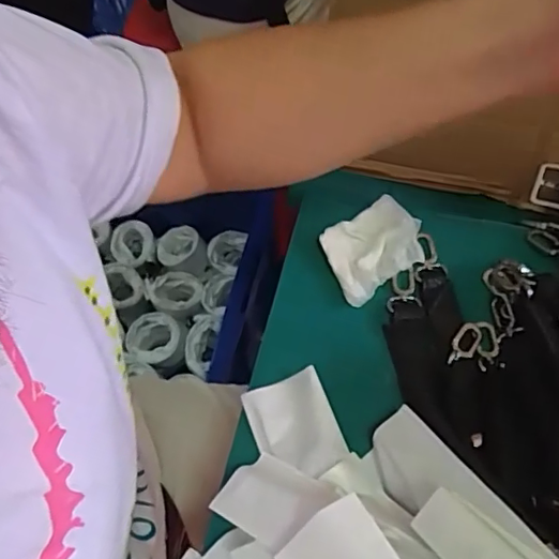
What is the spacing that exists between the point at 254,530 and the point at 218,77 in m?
0.264

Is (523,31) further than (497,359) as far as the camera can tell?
No

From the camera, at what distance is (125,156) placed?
294 millimetres

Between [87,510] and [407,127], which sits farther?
[407,127]

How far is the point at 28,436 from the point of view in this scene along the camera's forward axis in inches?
9.59

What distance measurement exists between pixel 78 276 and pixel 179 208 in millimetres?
840

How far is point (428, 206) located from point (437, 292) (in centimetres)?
8.7

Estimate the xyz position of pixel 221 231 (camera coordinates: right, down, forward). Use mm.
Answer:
(-109, -89, 1112)

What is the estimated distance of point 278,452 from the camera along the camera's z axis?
0.401 meters

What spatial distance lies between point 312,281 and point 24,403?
0.266m

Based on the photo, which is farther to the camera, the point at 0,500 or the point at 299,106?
the point at 299,106

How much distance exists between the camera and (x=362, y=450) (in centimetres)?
40.3

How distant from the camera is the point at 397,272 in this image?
45.9cm

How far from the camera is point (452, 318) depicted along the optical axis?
43.2cm

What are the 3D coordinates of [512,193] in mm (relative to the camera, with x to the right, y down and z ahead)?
(194, -72, 495)

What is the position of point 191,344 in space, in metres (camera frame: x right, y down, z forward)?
(-0.154, 0.113, 1.040)

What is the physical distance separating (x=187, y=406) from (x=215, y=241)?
0.567m

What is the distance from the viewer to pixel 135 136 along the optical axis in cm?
30.2

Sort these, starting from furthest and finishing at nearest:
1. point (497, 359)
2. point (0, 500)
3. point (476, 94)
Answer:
point (497, 359) > point (476, 94) > point (0, 500)

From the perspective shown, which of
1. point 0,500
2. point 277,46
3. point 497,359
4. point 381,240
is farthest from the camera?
point 381,240

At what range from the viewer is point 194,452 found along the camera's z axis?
1.816 feet

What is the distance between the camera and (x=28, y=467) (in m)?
0.242

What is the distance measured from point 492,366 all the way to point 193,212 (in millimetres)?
784
